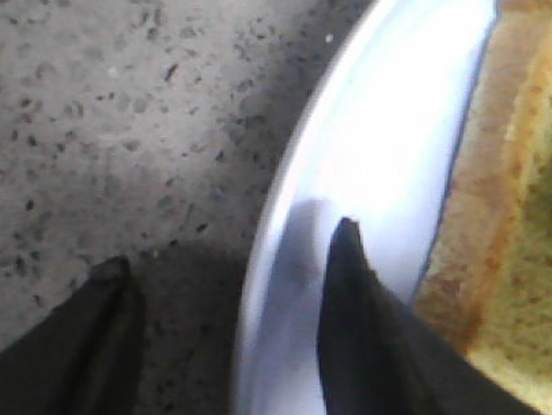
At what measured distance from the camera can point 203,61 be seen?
0.131 m

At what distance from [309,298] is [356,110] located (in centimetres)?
4.1

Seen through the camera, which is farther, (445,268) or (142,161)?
(445,268)

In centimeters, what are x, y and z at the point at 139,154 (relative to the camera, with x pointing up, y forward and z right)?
(1.0, 12.7, -2.6)

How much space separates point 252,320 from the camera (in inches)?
4.21

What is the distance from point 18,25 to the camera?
11.5 cm

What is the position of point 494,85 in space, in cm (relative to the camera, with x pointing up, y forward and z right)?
(2.7, 14.9, 4.8)

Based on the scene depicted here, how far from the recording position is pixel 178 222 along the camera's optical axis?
0.131 meters

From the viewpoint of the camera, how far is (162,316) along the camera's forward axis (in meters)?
0.132

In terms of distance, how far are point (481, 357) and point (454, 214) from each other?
0.100ft

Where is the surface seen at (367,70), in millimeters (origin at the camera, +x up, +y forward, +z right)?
(28, 137, 19)

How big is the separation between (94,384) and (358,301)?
43mm

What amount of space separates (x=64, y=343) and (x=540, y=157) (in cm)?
10.2

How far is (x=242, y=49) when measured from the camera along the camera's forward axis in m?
0.135

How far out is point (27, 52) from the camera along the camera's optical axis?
116 millimetres

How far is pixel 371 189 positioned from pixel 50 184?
2.63 inches

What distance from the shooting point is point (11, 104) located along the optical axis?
0.116 m

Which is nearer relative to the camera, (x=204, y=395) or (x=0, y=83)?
(x=0, y=83)

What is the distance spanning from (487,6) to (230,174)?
0.238ft

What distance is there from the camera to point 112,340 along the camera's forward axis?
3.82 inches
